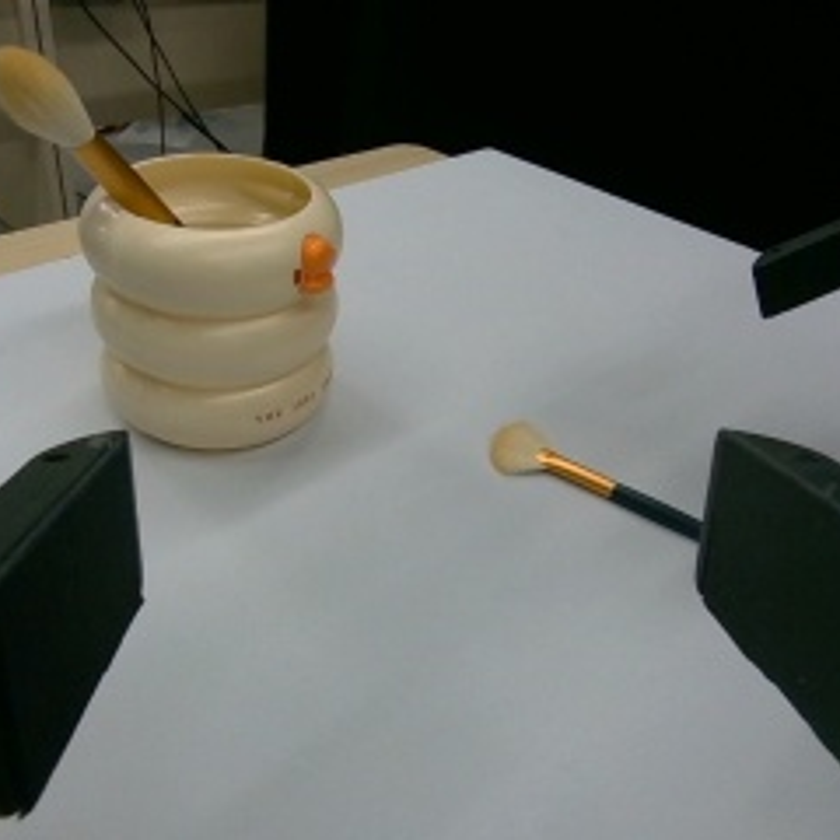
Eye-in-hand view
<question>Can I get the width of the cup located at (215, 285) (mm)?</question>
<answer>About 97 millimeters.</answer>
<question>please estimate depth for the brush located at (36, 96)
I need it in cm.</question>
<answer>23.9 centimeters from the camera.</answer>
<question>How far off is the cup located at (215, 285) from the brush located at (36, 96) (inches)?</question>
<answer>About 3.2 inches apart.</answer>
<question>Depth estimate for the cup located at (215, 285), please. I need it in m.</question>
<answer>Roughly 0.270 meters.</answer>
